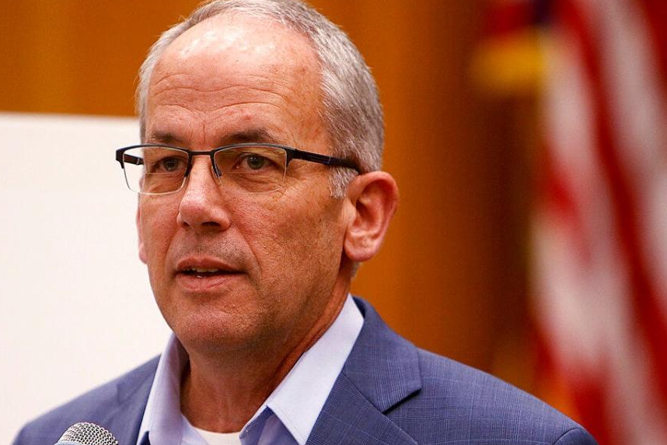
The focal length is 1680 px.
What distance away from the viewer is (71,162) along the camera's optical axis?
15.8 feet

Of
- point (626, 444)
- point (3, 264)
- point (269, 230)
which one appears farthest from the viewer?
point (626, 444)

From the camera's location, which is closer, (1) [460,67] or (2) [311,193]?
(2) [311,193]

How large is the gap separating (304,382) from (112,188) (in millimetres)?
1395

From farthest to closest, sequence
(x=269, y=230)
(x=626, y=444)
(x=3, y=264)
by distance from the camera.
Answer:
(x=626, y=444) → (x=3, y=264) → (x=269, y=230)

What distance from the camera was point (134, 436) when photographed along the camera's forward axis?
3912 millimetres

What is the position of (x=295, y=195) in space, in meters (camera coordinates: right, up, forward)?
(-0.08, 0.06, 3.59)

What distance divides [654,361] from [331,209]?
340 cm

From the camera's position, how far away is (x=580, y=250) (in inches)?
271

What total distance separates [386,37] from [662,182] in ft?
4.67

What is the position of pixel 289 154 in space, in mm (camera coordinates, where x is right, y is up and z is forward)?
(-93, 145, 3578)

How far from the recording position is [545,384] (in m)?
6.91

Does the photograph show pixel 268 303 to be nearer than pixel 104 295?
Yes

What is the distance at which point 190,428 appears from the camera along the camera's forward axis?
12.8ft

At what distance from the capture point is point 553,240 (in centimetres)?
690

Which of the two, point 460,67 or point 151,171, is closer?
point 151,171

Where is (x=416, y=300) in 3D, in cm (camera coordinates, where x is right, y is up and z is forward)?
(37, -35, 751)

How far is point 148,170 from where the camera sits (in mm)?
3831

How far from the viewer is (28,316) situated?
466 cm

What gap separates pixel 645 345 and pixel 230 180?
3677 mm

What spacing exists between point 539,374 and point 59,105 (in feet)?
7.48

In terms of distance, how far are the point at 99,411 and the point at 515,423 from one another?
48.8 inches

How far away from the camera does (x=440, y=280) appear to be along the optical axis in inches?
297
